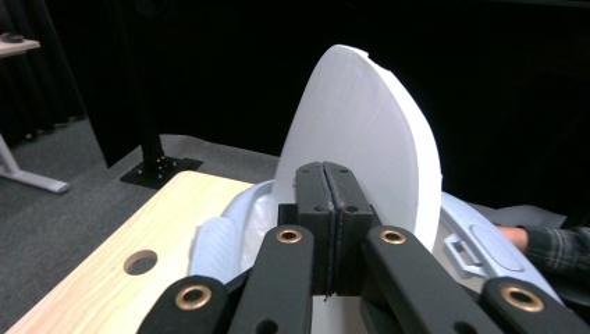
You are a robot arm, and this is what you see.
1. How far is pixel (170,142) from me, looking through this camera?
2.0 meters
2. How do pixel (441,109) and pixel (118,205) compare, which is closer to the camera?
pixel (441,109)
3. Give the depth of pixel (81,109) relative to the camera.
2.3 meters
